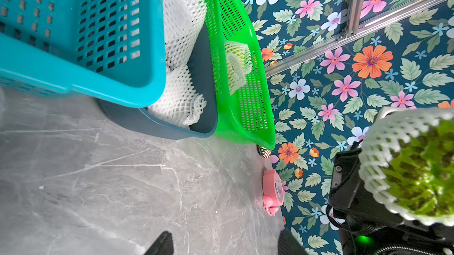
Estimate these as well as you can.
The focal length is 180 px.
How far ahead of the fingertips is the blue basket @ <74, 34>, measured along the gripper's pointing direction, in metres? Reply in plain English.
Depth-wise, along the approach, the blue basket @ <74, 34> lies in front of the fingers by 0.149 m.
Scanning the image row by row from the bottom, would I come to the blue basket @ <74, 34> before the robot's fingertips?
No.
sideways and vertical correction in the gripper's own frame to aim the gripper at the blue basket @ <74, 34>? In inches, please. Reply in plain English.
Aligning the claw with the blue basket @ <74, 34> in the gripper frame takes 6.3 in left and 3.8 in up.
